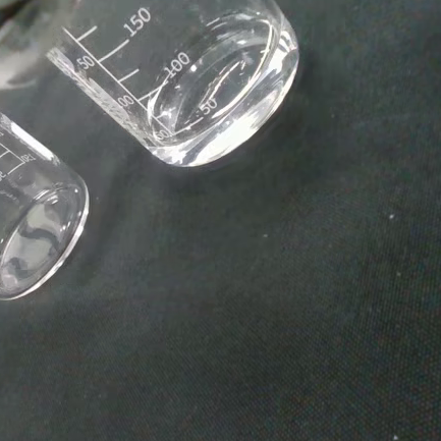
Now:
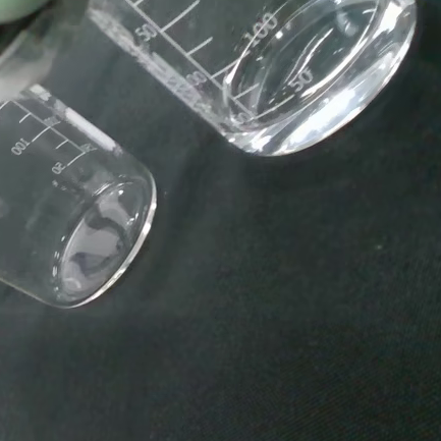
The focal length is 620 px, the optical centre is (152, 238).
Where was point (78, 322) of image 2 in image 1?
[18, 311]
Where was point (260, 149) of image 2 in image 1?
[179, 161]
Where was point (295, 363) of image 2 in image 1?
[201, 326]
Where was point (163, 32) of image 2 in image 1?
[99, 62]
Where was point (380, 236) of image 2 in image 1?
[266, 227]
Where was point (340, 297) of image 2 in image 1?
[236, 274]
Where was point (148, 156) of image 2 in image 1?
[81, 167]
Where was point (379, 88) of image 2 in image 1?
[269, 114]
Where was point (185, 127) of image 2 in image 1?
[115, 143]
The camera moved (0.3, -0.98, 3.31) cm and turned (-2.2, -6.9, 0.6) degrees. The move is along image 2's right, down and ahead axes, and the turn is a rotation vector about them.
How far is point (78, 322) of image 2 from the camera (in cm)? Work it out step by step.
Match in image 1: (18, 311)
Lens distortion: small
With the camera's turn undone = (18, 311) rotated by (2.2, 6.9, -0.6) degrees = (96, 287)
Shift in y = 287 − 322 = -35 px
Pixels from centre = 287 − 238 = 49 px
Depth = (focal length × move down − pixels from centre × move ahead) / shift = (620 × (-0.98) − 49 × 3.31) / (-35) = (-607.6 − 162.19) / (-35) = -769.79 / (-35) = 22.0 cm
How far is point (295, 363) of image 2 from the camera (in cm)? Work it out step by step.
Match in image 1: (201, 326)
Lens distortion: small
With the camera's turn undone = (201, 326) rotated by (2.2, 6.9, -0.6) degrees = (278, 302)
Shift in y = 302 − 363 = -61 px
Pixels from centre = 302 − 238 = 64 px
Depth = (focal length × move down − pixels from centre × move ahead) / shift = (620 × (-0.98) − 64 × 3.31) / (-61) = (-607.6 − 211.84) / (-61) = -819.44 / (-61) = 13.4 cm
